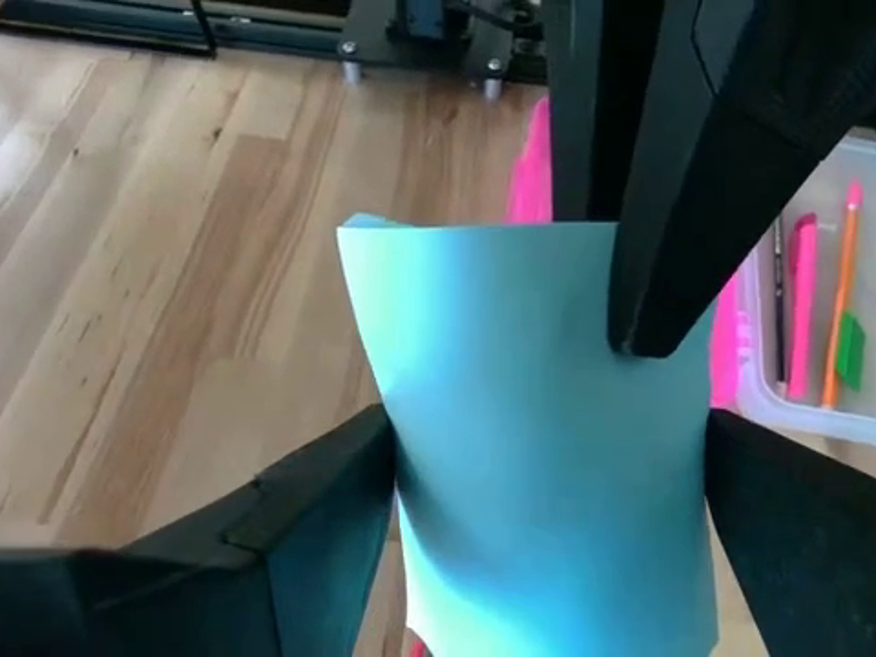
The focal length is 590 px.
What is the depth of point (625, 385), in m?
0.09
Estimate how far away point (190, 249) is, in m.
0.37
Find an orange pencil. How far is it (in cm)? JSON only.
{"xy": [856, 188], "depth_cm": 42.5}
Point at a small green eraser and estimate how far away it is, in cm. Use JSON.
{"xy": [853, 338], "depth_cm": 36.1}
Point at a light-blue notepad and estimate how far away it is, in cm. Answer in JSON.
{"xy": [552, 426], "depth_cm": 8.4}
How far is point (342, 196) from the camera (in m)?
0.40
